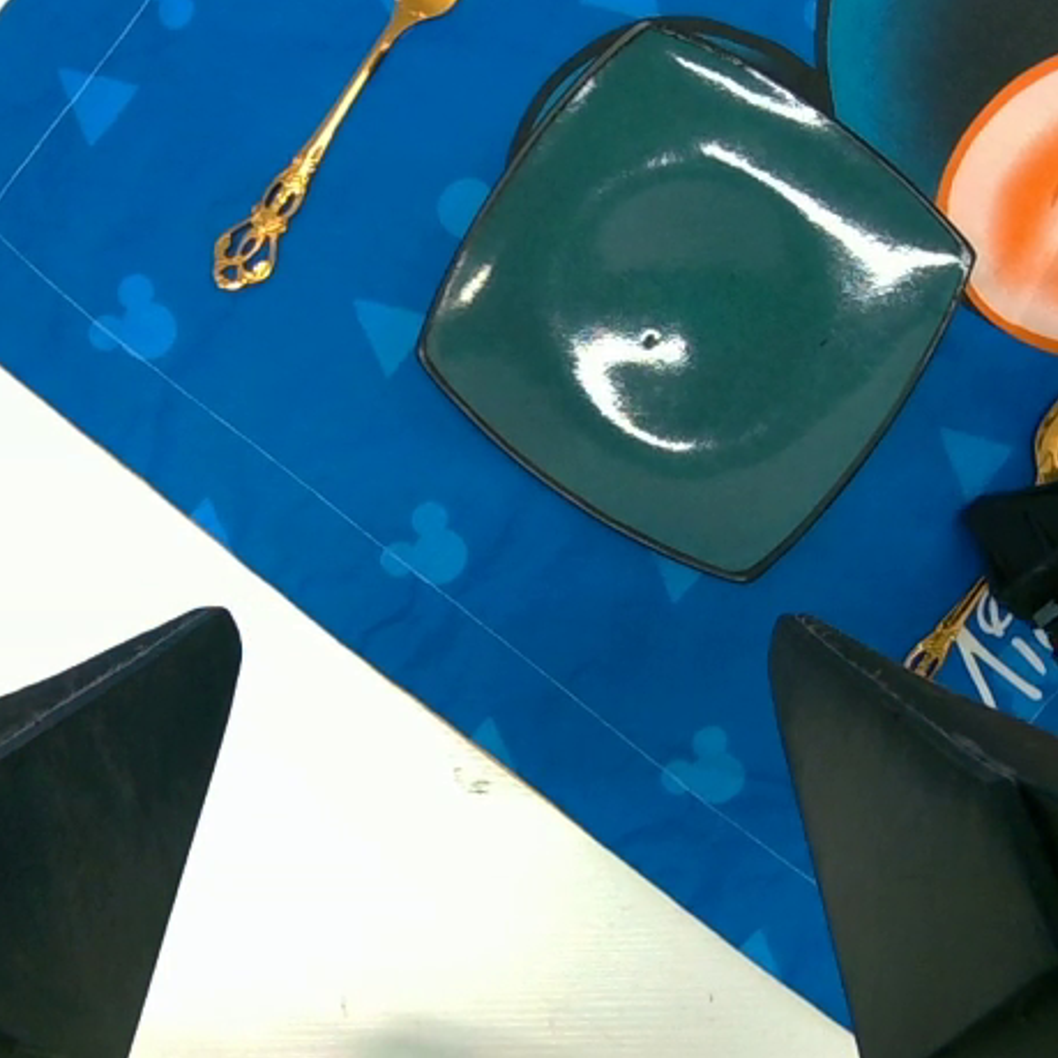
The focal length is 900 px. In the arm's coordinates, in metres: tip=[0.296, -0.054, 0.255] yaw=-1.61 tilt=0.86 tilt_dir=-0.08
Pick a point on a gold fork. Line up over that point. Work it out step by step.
Gold fork: pixel (342, 118)
Spot straight below the gripper: (499, 550)
Offset right in the picture ≈ -0.067 m
Offset up in the picture ≈ 0.181 m
Picture right, in the arm's axes = (cos(yaw), sin(yaw)) = (cos(-1.61), sin(-1.61)) = (-0.039, -0.999)
Picture up, in the arm's axes = (-sin(yaw), cos(yaw)) = (0.999, -0.039)
Move = offset right × picture right + offset up × picture up = -0.067 × (-0.039, -0.999) + 0.181 × (0.999, -0.039) = (0.183, 0.060) m
Goal = tip + move = (0.296, -0.054) + (0.183, 0.060) = (0.479, 0.006) m
Distance to move = √(0.183² + 0.060²) = 0.193 m
Lined up already (within 0.02 m)? 0.193 ≥ 0.02, so no
